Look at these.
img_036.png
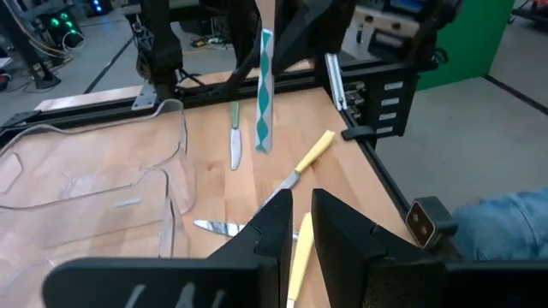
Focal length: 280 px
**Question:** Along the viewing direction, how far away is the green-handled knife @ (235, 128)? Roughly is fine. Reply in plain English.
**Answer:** About 22 inches.

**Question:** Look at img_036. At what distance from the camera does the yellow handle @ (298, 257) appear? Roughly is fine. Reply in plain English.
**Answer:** Depth: 13 inches.

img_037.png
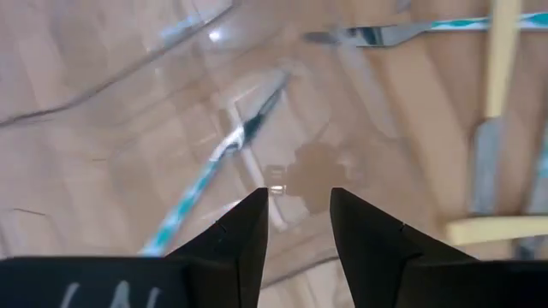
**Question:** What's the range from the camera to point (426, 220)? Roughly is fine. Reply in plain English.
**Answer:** Looks like 9 inches.

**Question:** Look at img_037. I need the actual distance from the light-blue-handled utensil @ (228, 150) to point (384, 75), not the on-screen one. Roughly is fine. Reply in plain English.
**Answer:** That's roughly 6 inches.

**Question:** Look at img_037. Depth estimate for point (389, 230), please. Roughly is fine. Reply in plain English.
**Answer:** I'd estimate 3 inches.

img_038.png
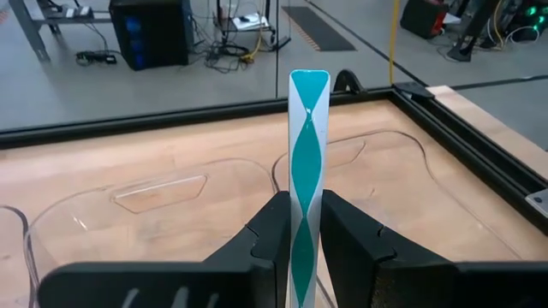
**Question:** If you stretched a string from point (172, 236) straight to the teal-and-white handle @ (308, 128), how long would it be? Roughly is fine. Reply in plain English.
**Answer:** They're about 10 inches apart.

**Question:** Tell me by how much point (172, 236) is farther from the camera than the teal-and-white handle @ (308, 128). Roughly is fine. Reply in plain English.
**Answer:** Close to 8 inches.

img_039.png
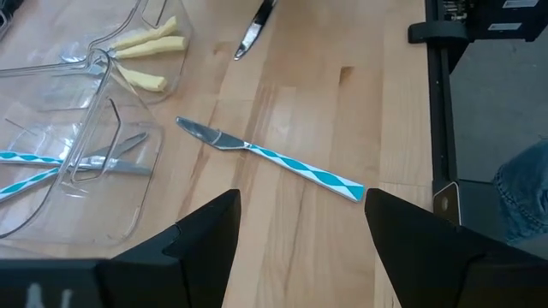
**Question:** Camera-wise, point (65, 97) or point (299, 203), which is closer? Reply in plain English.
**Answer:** I'd say point (299, 203).

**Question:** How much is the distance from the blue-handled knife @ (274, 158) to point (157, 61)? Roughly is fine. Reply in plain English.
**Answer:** Close to 10 inches.

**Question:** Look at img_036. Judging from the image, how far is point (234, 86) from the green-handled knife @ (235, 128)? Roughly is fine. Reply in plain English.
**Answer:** Around 5 inches.

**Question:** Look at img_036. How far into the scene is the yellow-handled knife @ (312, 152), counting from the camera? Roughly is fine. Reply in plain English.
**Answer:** 19 inches.

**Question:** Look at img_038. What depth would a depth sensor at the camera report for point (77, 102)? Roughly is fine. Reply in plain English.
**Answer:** That's 72 inches.

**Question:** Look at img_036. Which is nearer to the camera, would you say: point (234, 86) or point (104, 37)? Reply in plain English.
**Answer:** That's point (234, 86).

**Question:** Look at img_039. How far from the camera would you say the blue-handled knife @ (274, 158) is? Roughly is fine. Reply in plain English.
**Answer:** The blue-handled knife @ (274, 158) sits about 11 inches away.

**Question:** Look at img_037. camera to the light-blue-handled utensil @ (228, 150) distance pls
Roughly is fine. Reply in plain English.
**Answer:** Looks like 10 inches.

